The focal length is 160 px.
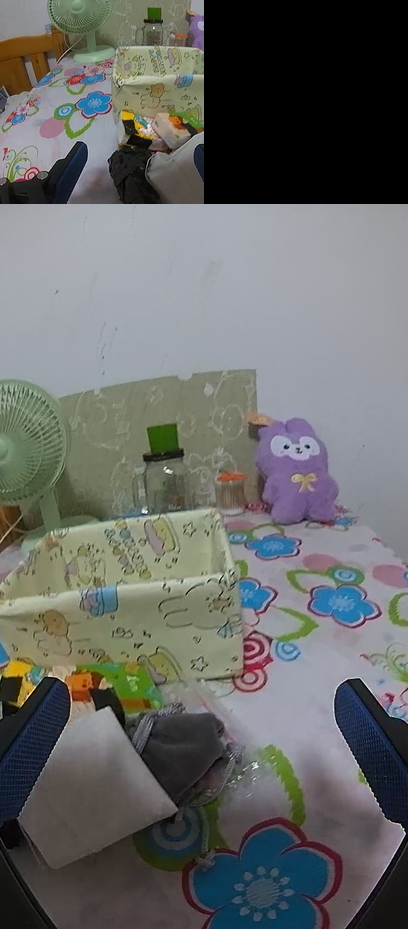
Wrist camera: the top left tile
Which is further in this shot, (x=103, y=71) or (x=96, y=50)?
(x=96, y=50)

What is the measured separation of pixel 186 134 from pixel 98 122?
0.533 feet

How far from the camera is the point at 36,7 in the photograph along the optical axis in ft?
2.04

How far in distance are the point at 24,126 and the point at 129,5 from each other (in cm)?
59.5

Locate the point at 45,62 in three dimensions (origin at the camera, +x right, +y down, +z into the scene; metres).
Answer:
(-0.302, -0.198, 0.755)

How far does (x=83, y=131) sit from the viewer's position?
0.904ft

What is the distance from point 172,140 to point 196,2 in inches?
25.82

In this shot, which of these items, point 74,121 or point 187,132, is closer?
point 187,132

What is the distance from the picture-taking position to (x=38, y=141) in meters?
0.27

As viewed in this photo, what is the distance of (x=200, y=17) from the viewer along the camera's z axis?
0.49m

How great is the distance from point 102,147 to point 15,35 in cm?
80.7

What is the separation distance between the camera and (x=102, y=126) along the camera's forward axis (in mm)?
279

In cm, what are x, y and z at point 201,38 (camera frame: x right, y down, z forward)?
(36.7, -25.0, 47.5)

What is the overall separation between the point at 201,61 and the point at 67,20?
40.1cm

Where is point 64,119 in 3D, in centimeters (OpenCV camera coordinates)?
(-7.6, 3.5, 30.8)

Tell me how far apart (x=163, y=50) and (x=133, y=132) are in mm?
218

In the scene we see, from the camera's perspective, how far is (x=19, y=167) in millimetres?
223

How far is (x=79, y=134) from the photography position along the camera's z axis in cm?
27.0

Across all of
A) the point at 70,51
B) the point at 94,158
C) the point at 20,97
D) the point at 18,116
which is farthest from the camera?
the point at 70,51

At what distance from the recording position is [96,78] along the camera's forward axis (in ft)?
1.45

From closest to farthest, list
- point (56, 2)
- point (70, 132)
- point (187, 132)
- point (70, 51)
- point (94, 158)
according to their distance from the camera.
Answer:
point (187, 132) < point (94, 158) < point (70, 132) < point (56, 2) < point (70, 51)

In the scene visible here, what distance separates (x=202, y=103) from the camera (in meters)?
0.22

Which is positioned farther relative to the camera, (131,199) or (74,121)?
(74,121)
